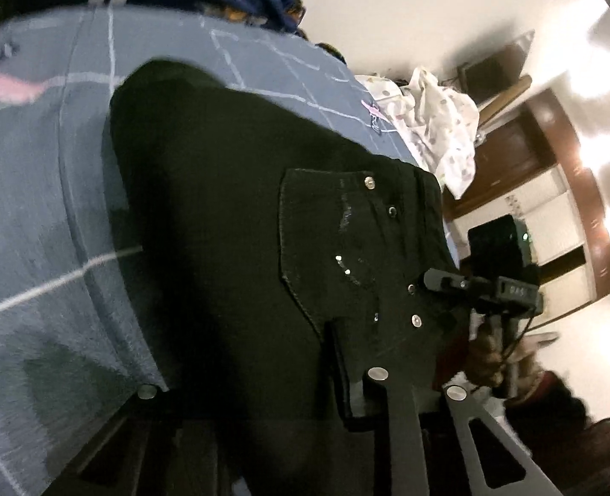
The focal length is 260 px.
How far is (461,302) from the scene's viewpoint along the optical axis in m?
0.222

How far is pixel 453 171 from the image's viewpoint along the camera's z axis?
33.34 inches

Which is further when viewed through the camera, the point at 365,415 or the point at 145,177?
the point at 145,177

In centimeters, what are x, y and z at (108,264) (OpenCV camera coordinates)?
(-8.3, 0.6, 8.9)

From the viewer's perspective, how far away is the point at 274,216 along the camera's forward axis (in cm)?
12.6

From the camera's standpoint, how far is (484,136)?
2420 mm

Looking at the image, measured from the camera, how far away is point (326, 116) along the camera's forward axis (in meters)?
0.309

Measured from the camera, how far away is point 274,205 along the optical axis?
0.128 meters

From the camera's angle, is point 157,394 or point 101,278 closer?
point 157,394

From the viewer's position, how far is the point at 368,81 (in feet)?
2.625

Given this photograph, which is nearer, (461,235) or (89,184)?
(89,184)

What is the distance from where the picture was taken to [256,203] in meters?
0.120

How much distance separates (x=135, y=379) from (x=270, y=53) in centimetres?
38.6

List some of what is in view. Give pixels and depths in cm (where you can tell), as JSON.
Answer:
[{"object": "wooden door", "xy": [512, 152], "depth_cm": 286.3}, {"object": "white patterned cloth", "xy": [436, 123], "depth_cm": 86.4}, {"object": "grey-blue checked bed sheet", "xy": [34, 221]}]

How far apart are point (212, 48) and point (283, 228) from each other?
23.0cm

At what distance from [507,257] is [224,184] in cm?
29.7

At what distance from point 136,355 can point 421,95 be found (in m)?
1.179

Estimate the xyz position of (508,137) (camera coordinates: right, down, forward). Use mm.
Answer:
(3119, -1716, 2868)
